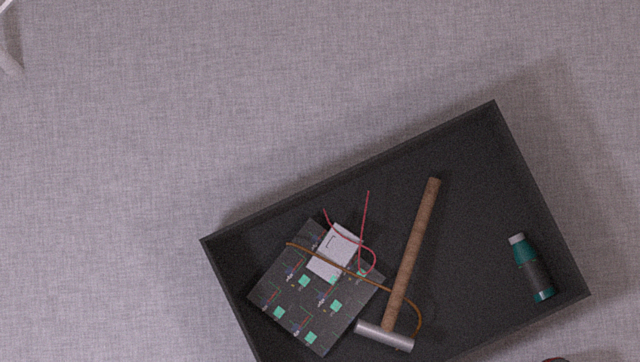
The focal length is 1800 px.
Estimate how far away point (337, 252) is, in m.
3.367
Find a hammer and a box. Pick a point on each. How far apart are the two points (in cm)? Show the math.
Hammer: pixel (403, 277), depth ≈ 334.7 cm
Box: pixel (334, 253), depth ≈ 336.8 cm
Difference across the image ≈ 13.5 cm
Depth difference = 336.8 - 334.7 = 2.1 cm
Distance = √(difference across the image² + depth difference²) = √(13.5² + 2.1²) = 13.7 cm
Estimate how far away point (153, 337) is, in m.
3.426
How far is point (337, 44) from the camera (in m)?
3.490
